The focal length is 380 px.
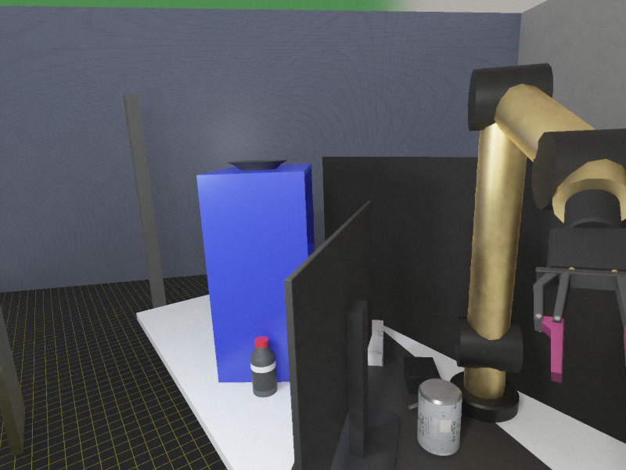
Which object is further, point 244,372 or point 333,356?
point 244,372

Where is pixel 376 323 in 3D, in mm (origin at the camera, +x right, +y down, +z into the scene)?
(185, 255, 1115)

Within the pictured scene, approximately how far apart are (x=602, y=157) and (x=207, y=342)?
3.304 feet

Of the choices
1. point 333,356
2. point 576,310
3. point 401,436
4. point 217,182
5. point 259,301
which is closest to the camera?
point 333,356

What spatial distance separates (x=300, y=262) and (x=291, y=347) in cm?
46.1

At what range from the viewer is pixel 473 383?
78.1 centimetres

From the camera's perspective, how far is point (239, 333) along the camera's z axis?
88.8 cm

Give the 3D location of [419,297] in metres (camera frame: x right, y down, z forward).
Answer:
(0.375, 0.220, 1.362)

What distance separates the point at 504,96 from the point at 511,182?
0.462 ft

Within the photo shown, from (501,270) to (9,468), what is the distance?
6.753 ft

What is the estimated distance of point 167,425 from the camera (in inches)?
71.69

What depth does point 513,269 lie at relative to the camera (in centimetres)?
70.8

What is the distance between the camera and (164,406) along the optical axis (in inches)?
77.22

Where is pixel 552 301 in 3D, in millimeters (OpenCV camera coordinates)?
(616, 170, 989)

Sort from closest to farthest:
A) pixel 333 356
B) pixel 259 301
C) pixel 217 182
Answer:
pixel 333 356
pixel 217 182
pixel 259 301

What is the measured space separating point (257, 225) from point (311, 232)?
36.3 centimetres

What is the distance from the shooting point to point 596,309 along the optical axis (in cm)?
91.0

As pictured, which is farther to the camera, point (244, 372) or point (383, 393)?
point (244, 372)

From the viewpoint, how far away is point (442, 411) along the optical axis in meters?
0.655

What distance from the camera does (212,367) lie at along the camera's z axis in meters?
0.984

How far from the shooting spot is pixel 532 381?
1.068 metres

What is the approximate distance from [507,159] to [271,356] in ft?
2.005
